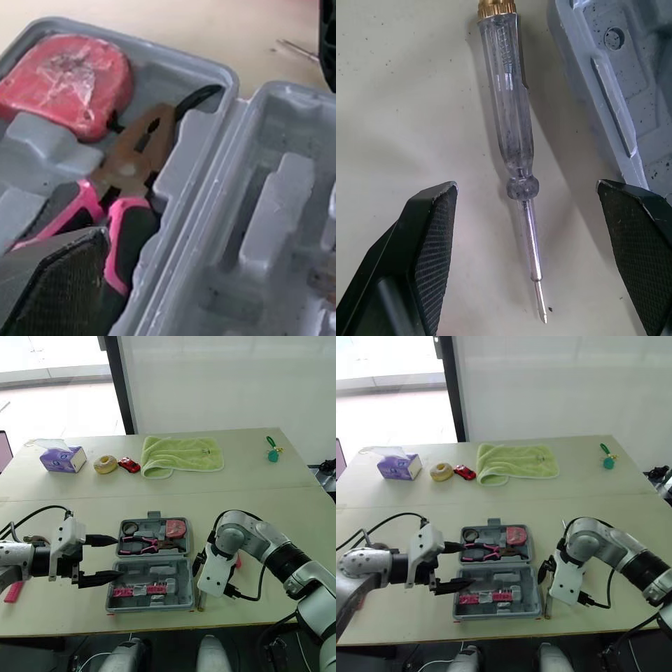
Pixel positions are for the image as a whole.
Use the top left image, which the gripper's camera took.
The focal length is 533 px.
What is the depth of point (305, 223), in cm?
24.1
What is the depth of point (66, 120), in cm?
25.4
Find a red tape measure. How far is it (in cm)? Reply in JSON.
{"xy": [68, 77], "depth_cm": 26.5}
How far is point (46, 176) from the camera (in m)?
0.248
